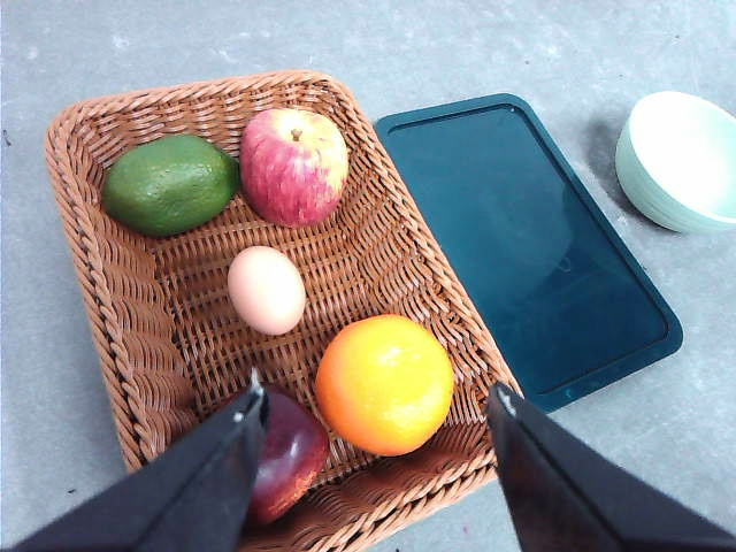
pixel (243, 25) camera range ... 18.8in
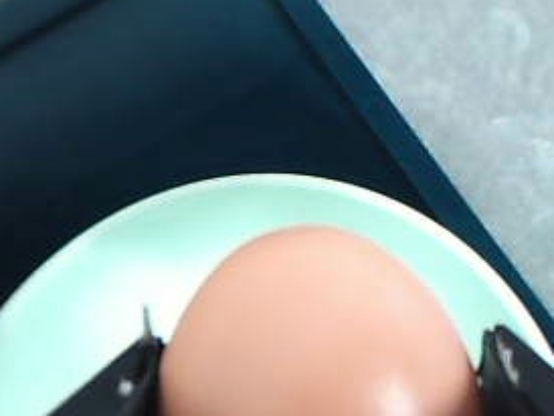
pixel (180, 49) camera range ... 10.6in
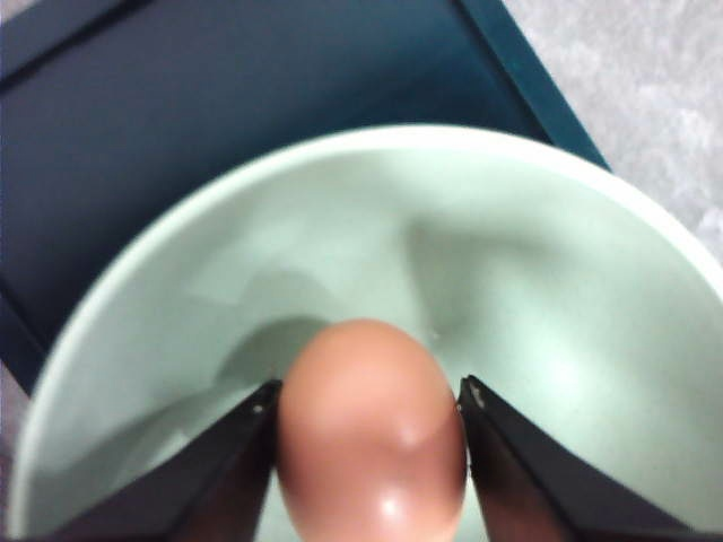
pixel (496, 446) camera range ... 3.8in
